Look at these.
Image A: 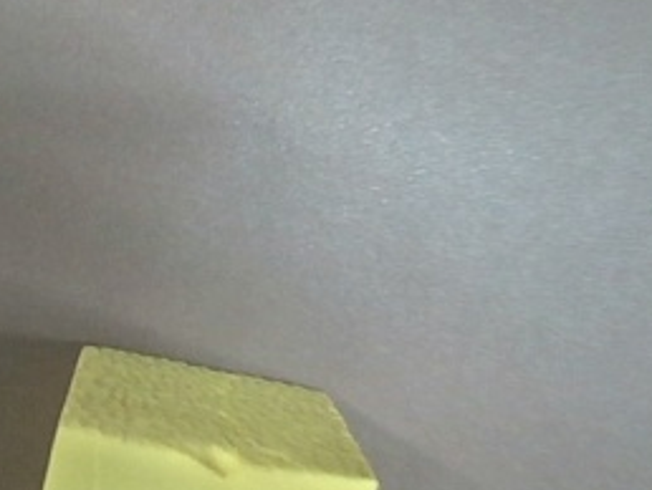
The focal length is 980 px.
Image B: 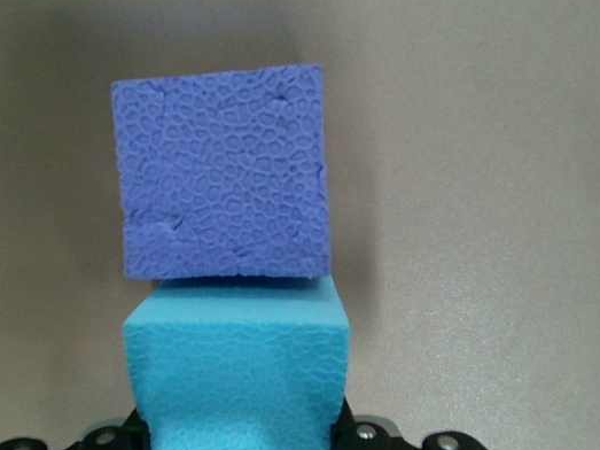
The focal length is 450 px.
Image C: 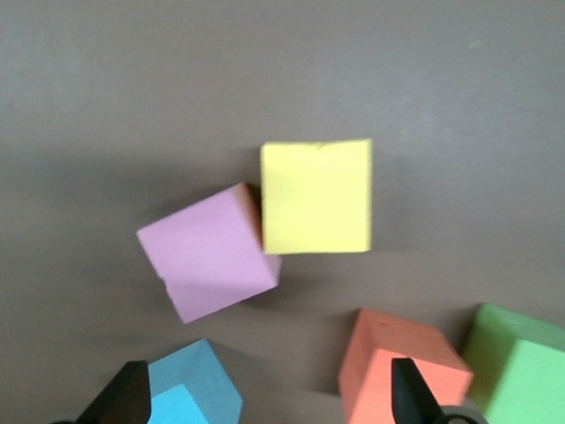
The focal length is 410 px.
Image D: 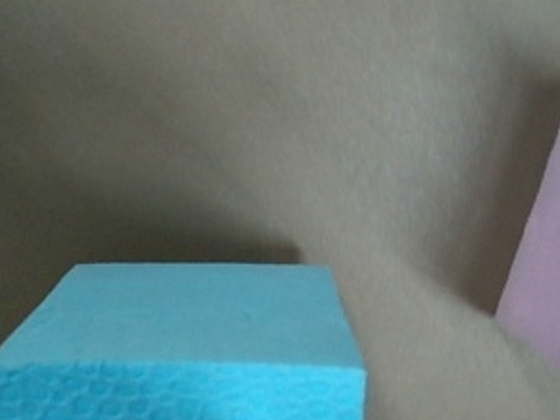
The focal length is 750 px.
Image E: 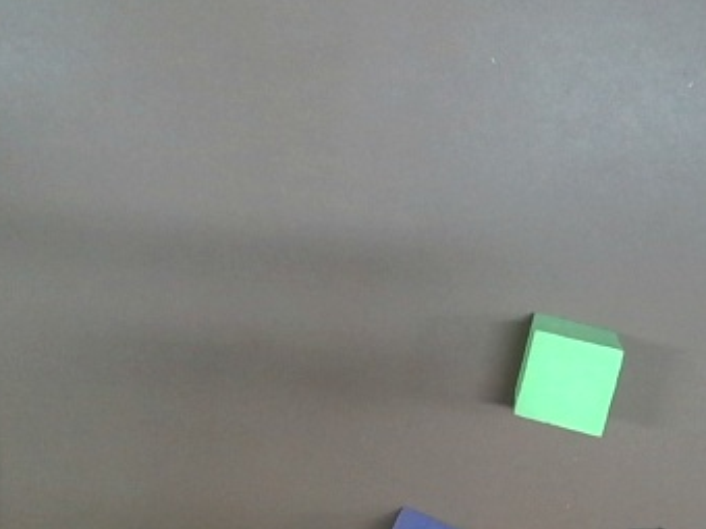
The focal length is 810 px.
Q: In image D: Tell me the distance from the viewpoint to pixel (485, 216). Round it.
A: Somewhere near 19 cm.
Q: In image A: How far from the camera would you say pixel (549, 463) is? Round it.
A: It's about 24 cm away.
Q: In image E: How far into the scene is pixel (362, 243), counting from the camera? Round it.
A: It's 58 cm away.
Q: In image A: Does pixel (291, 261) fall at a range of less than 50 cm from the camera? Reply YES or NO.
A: YES
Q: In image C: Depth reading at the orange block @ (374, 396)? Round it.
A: The camera is 24 cm from the orange block @ (374, 396).
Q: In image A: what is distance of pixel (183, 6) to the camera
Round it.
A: Around 21 cm.
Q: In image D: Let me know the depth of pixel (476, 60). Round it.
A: Pixel (476, 60) sits about 18 cm away.
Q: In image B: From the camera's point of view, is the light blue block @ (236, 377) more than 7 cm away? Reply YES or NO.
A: YES
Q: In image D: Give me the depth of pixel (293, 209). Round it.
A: Somewhere near 18 cm.
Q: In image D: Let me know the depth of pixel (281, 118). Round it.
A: I'd estimate 18 cm.
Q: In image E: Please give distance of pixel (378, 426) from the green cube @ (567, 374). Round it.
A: ~15 cm
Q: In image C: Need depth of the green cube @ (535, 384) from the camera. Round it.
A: 24 cm from the camera.
